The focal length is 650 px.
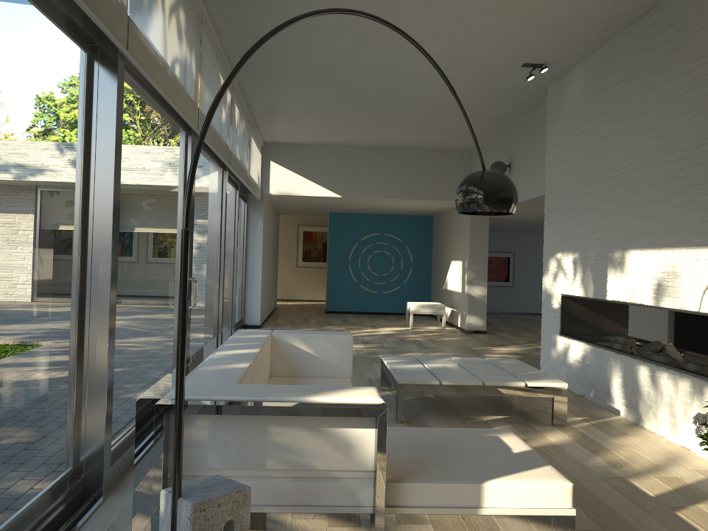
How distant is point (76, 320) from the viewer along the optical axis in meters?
2.97

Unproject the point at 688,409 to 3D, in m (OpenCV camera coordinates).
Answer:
(2.13, 0.92, 4.21)

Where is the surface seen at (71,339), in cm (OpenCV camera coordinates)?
(-127, 33, 293)

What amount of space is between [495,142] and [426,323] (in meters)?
3.86

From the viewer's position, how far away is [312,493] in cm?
228

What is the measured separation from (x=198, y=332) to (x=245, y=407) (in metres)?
3.63

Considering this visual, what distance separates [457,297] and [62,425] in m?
9.36

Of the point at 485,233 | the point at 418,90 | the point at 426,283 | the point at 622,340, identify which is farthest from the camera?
the point at 426,283

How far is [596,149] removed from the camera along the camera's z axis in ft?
18.6

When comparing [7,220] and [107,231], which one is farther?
[107,231]

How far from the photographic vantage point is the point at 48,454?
8.91ft

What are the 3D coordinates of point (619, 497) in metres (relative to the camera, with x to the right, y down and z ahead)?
(1.32, 1.15, 3.28)

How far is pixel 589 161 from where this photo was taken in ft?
19.1

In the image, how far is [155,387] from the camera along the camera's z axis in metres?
2.42

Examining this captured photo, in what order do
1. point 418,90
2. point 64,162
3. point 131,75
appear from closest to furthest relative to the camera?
point 64,162
point 131,75
point 418,90

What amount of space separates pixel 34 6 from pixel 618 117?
4.37m

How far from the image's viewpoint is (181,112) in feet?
14.0

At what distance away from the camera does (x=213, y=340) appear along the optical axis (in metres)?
3.86

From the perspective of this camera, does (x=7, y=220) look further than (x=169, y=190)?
No

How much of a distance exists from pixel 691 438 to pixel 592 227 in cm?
209

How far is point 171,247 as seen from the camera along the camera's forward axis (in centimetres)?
447

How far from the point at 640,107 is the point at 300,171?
657 centimetres

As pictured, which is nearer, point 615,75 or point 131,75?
point 131,75
